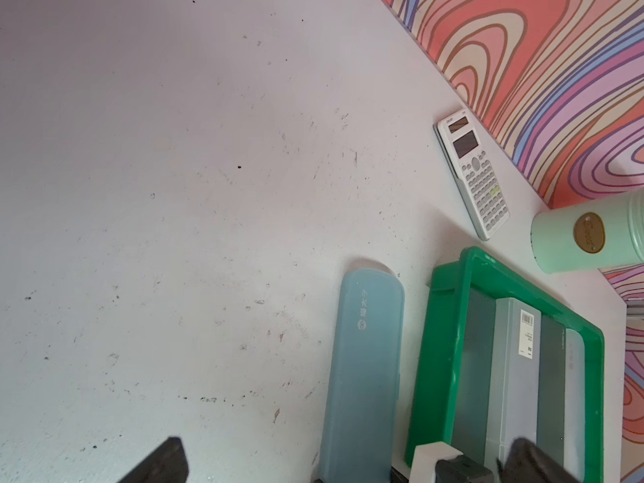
(1) Which side should the gripper move toward to decrease its distance from the green storage box at [433, 363]?
Solution: Right
(2) Which way — left or right — should the gripper slide to line up with the pale blue translucent pencil case at [364, 383]?
Solution: Right
(3) Would the fingertips end up short of the green storage box at [433, 363] if the gripper moved forward exactly 35 cm? Return a boolean.
Solution: False
